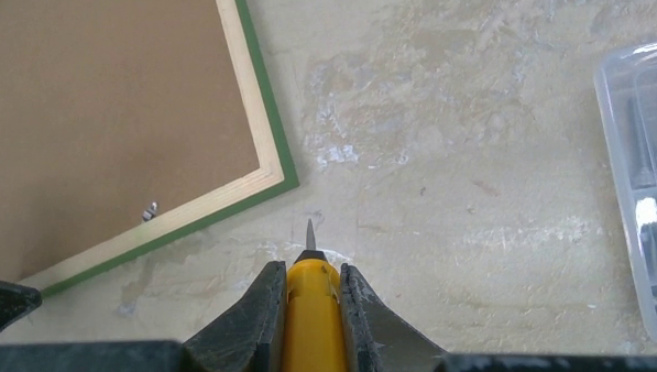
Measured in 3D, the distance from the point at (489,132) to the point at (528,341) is 4.6 inches.
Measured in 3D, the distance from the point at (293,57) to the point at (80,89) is 7.9 inches.
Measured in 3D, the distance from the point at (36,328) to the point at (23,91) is 8.5 inches.
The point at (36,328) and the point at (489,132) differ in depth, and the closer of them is the point at (489,132).
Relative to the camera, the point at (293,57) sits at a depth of 13.4 inches.
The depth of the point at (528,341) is 10.0 inches.
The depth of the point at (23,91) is 17.3 inches.
